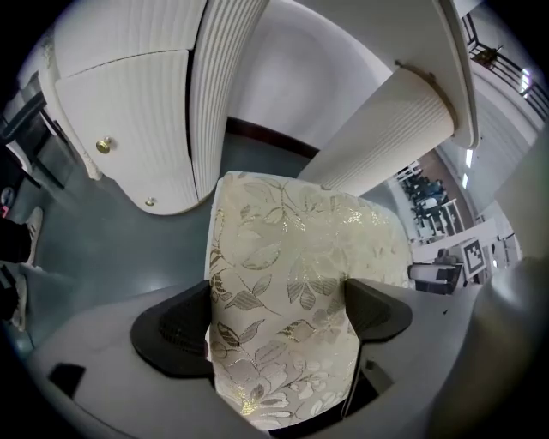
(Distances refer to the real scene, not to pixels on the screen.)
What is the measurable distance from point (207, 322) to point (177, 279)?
1.476 ft

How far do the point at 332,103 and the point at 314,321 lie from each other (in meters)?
0.67

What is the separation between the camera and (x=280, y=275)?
0.08 metres

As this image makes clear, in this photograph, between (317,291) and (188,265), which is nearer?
(317,291)

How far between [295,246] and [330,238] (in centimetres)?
3.1

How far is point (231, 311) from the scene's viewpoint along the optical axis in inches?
2.53

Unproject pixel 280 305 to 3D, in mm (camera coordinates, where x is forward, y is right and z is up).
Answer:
(72, 2, -54)

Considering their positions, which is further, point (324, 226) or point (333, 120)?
point (333, 120)

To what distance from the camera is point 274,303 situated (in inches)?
2.81

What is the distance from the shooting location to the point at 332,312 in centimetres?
7.9

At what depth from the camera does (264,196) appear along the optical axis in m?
0.09

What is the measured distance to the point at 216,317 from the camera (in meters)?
0.06

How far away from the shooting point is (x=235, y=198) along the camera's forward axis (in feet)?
0.29

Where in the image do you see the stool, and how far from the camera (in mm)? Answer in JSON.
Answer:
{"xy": [292, 282], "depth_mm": 78}

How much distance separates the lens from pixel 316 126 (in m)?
0.50

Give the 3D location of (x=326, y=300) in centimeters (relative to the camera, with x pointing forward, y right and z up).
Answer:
(8.0, 3.5, -5.7)

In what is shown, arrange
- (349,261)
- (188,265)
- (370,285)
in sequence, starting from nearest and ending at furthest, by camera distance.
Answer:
(370,285)
(349,261)
(188,265)

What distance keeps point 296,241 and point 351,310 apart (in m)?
0.06
